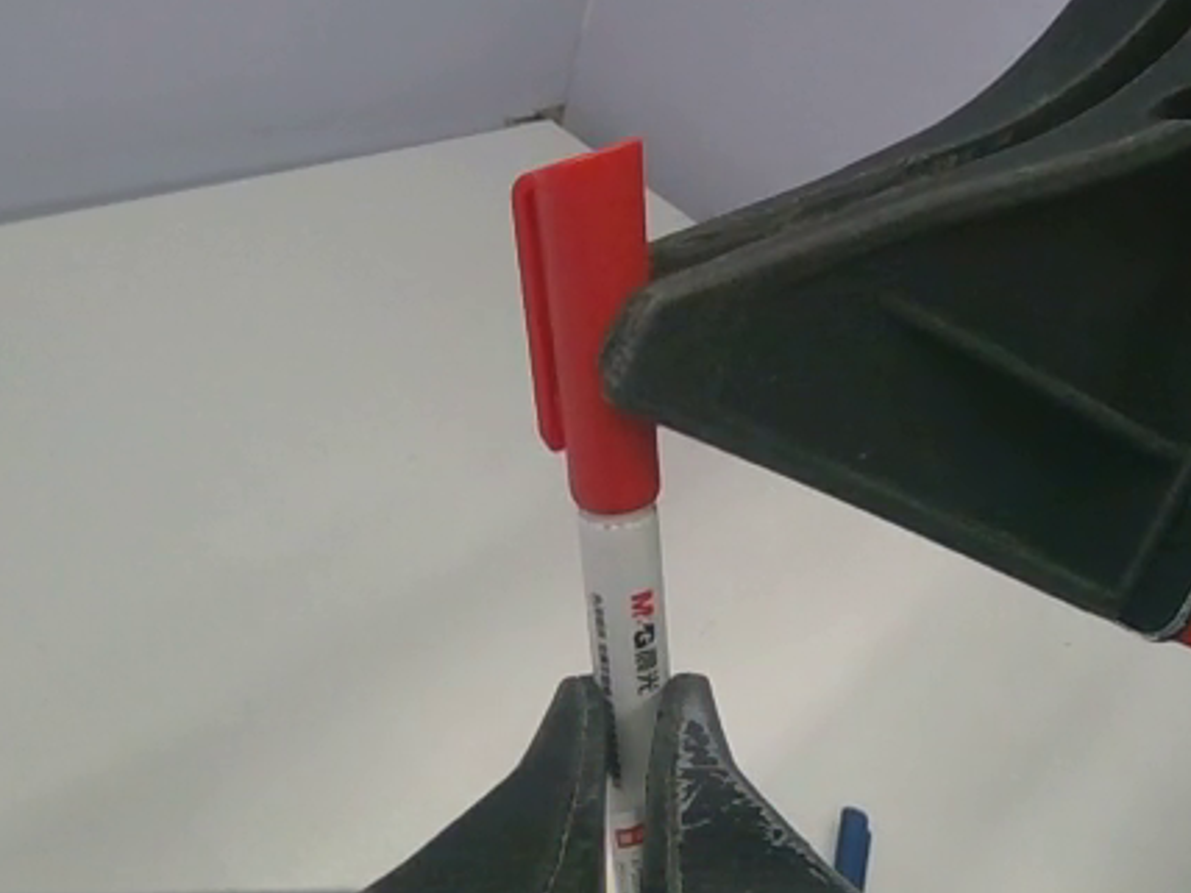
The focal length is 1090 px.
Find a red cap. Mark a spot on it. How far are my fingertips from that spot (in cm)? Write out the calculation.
Where the fingertips would meet: at (641, 701), depth ≈ 14.8 cm
Red cap: at (580, 210), depth ≈ 11.3 cm
Forward = object depth - fingertip depth = 11.3 - 14.8 = -3.5 cm
Right of the fingertips ≈ -0.5 cm
Down from the fingertips ≈ -5.7 cm
Total distance = √(forward² + right² + down²) = √((-3.5)² + (-0.5)² + (-5.7)²) = 6.7 cm
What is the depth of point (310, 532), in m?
0.465
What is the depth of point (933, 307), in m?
0.130
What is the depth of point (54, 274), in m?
0.537
